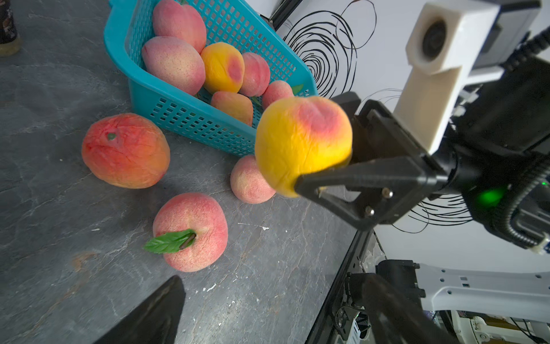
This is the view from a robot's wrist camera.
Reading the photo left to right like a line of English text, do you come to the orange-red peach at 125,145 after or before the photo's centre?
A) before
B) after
A) before

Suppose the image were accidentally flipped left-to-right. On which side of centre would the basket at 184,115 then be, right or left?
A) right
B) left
A) right

